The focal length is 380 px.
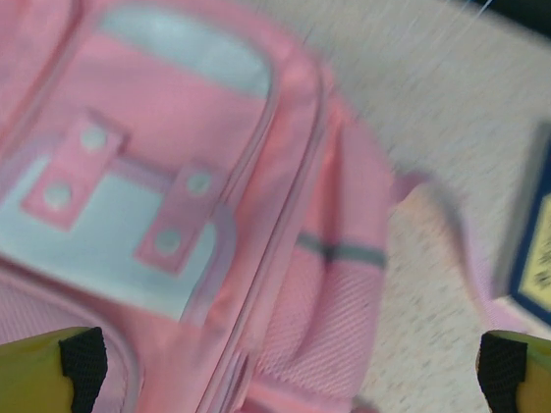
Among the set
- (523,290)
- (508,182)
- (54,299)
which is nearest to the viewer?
(54,299)

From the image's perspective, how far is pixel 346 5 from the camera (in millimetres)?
354

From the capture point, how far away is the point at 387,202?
23.1cm

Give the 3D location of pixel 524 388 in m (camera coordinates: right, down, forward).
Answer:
(0.050, 0.036, 0.074)

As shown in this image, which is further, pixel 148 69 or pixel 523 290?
pixel 523 290

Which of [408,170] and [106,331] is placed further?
[408,170]

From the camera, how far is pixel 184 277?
0.600 ft

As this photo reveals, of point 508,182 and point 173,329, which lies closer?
point 173,329

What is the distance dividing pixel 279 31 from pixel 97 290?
0.180 m

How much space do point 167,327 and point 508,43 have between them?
414 mm

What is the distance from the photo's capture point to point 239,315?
18.9 centimetres

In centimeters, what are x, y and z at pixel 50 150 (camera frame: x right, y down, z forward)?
(-11.2, -2.8, 19.1)

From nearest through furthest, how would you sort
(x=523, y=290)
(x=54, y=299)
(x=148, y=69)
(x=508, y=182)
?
(x=54, y=299) < (x=148, y=69) < (x=523, y=290) < (x=508, y=182)

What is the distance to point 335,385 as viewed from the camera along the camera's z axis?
0.194m

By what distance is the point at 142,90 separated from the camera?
0.213 metres

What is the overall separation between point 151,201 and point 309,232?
9.0 centimetres

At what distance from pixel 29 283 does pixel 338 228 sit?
15.6cm

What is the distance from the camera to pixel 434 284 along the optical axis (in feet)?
0.886

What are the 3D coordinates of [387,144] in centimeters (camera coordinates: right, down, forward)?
(9.0, -5.0, 30.6)

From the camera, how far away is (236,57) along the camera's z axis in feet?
0.739

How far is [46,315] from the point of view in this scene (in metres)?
0.169

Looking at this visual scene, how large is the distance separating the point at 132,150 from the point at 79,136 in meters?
0.026

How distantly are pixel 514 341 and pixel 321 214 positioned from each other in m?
0.155
